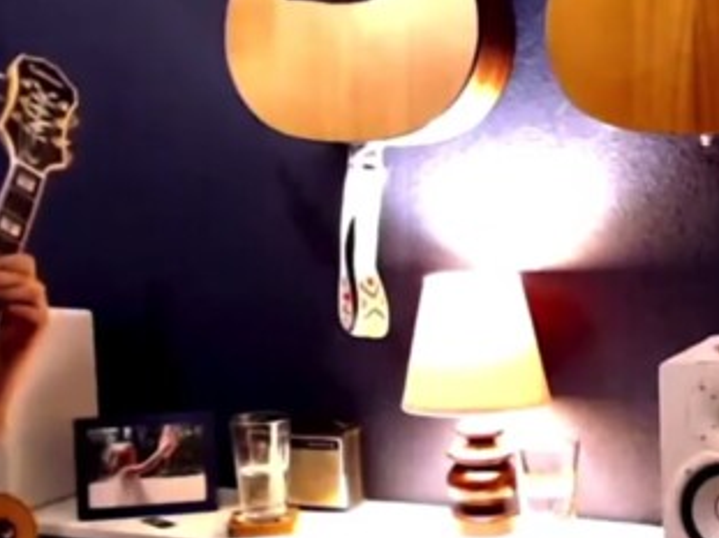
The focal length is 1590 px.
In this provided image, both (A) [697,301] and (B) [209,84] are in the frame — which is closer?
(A) [697,301]

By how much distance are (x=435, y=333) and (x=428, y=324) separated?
17 millimetres

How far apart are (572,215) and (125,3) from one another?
79 cm

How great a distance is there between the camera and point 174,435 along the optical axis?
91.5 inches

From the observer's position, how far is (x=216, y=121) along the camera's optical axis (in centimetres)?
243

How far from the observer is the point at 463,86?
2.00 m

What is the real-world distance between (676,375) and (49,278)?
1.22 m

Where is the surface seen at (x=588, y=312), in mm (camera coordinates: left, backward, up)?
(-309, -2129, -59)

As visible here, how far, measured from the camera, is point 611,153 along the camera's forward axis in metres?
2.08

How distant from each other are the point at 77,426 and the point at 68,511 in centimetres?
14

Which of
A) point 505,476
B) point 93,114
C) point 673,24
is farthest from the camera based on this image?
point 93,114

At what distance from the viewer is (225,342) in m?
2.47

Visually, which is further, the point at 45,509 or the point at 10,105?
the point at 45,509

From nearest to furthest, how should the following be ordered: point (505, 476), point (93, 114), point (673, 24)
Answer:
1. point (673, 24)
2. point (505, 476)
3. point (93, 114)

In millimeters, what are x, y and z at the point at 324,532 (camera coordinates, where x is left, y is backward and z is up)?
(47, -2201, -364)

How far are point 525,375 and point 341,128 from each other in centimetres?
40

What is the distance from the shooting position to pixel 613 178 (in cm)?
208

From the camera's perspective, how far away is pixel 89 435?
7.58 ft

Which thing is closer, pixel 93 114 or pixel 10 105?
pixel 10 105

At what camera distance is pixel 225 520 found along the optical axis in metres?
2.30

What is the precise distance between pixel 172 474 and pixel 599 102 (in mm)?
868

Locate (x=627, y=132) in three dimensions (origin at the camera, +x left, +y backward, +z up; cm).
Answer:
(-35, -206, 18)

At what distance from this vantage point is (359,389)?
2355 mm
